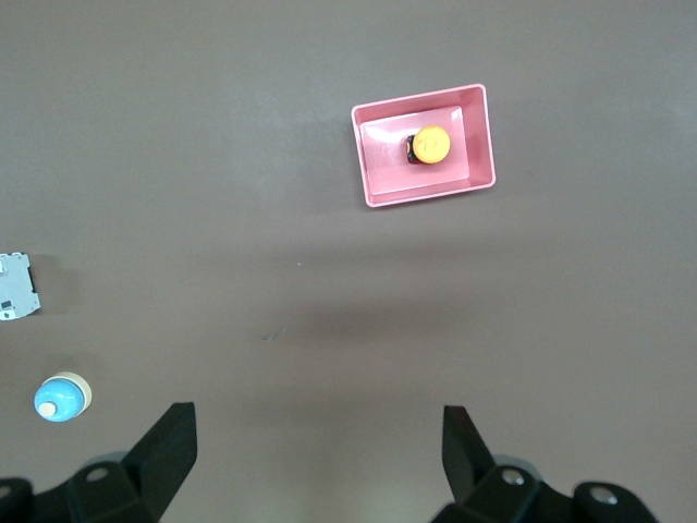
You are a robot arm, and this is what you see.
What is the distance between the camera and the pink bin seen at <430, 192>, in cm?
50.0 cm.

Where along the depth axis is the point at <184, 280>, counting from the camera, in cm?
55.0 cm.

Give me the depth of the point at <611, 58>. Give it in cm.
50.1 cm.

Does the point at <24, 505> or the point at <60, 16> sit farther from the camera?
The point at <60, 16>.

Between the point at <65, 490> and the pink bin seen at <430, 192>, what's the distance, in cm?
45.2 cm.

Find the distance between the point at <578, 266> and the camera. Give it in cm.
55.1 cm.

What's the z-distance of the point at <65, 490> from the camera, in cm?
10.2 cm.

